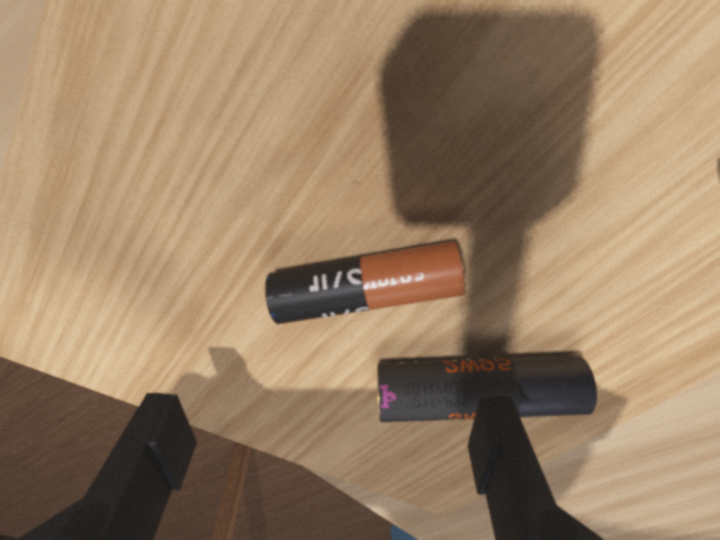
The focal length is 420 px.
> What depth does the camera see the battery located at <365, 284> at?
10.3 cm
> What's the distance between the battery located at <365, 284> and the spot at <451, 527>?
18.0 cm
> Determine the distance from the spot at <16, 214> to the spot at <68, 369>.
6.1 cm
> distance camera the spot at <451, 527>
21.9 cm
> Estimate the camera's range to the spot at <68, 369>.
14.2 cm
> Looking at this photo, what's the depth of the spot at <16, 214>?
10.6 cm
